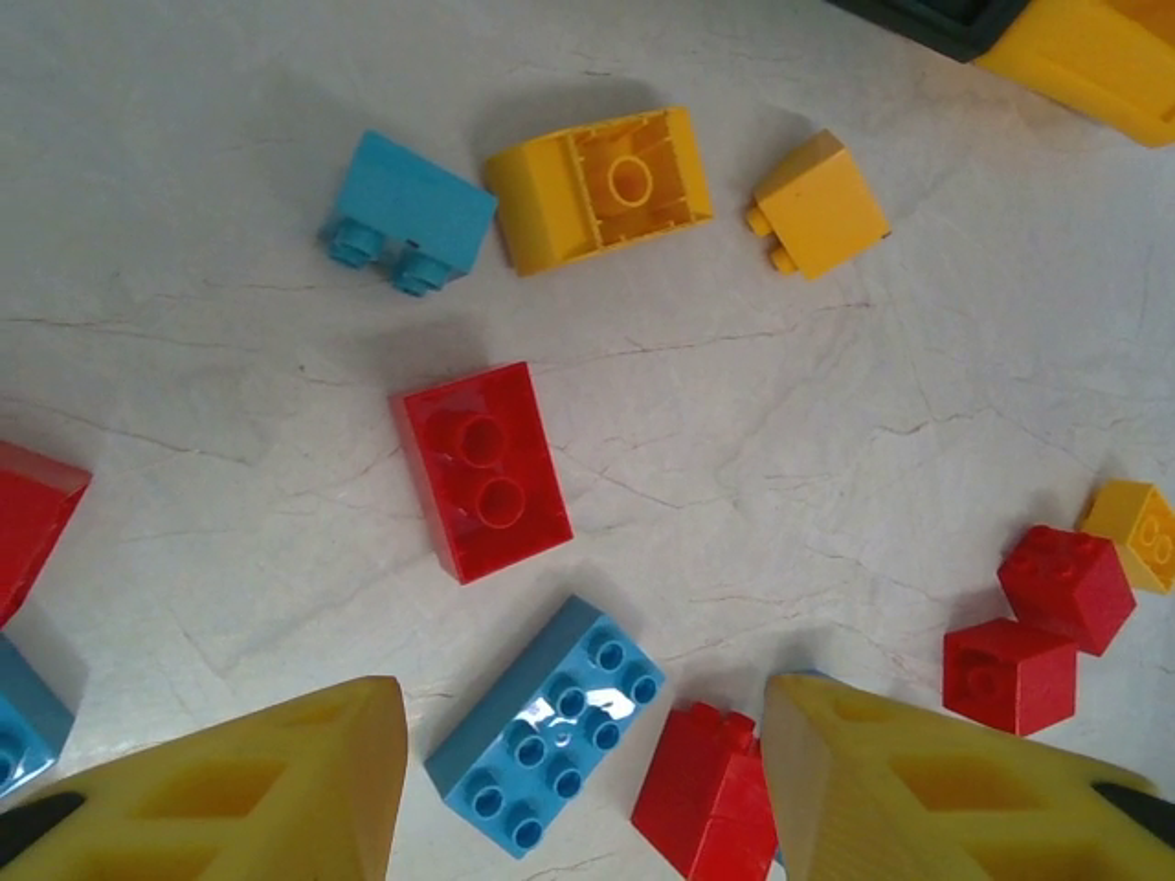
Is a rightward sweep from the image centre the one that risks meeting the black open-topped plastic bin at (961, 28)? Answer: yes
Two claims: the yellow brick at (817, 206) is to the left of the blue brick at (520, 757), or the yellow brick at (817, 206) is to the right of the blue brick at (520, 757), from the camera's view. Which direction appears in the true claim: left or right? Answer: right
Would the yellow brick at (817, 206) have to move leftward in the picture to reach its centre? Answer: yes
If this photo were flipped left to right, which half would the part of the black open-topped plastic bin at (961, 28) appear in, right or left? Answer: left
